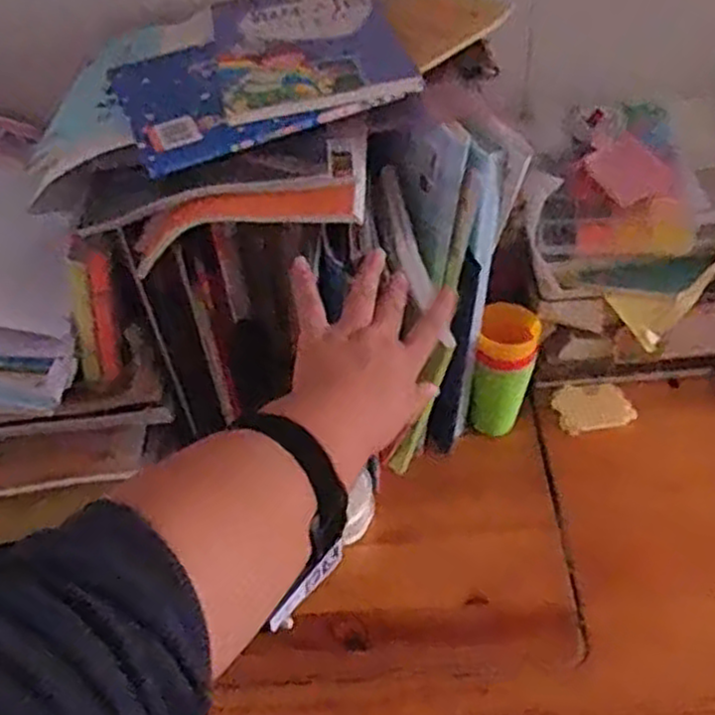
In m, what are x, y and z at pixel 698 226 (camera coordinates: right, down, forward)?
(0.302, -0.115, 0.667)

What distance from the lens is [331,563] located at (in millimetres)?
433

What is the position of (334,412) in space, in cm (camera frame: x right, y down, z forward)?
(-1.3, 3.0, 42.2)

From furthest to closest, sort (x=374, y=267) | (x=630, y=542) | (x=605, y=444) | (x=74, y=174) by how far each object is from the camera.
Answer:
(x=605, y=444)
(x=630, y=542)
(x=74, y=174)
(x=374, y=267)

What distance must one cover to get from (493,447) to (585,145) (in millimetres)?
300

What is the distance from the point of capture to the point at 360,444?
0.419 metres

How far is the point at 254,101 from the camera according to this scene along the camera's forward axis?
574 mm

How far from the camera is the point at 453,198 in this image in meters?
0.581

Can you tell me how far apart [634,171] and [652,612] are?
38.7cm

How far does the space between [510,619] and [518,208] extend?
1.148ft

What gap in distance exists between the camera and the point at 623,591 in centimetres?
62.2

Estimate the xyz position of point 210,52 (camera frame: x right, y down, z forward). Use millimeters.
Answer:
(-124, -256, 649)

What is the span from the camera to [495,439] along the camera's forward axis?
754 mm

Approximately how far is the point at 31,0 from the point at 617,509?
1.011m

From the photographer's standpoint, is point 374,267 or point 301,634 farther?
point 301,634

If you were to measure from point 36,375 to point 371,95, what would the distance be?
346mm

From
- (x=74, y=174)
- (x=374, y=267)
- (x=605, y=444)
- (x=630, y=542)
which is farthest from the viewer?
(x=605, y=444)

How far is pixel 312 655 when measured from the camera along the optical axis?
605 mm

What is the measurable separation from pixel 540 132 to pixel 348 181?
38.0 cm

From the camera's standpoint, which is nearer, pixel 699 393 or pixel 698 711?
pixel 698 711

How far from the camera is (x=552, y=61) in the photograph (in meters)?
0.790

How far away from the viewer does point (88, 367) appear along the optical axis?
64.6 cm

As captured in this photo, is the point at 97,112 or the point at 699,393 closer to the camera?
the point at 97,112
